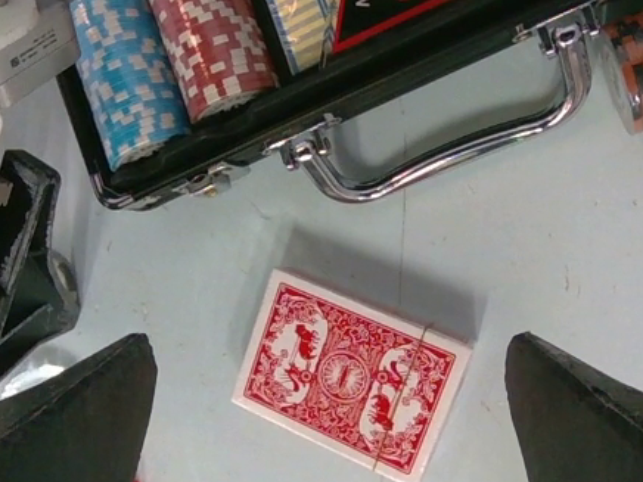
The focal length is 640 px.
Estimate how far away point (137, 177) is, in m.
0.270
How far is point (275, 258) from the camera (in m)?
0.293
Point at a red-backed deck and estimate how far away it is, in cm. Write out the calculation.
Pixel: (351, 378)
Opposite edges: (251, 340), (446, 418)
Span in pixels = √((446 − 251)² + (418 − 340)²) = 210 px
Real span ≈ 8.9 cm
Distance = focal length × real span / span in pixels = 640 × 8.9 / 210 = 27.1 cm
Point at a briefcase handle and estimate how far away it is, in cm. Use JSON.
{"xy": [468, 145], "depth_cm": 25.2}
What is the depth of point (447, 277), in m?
0.268
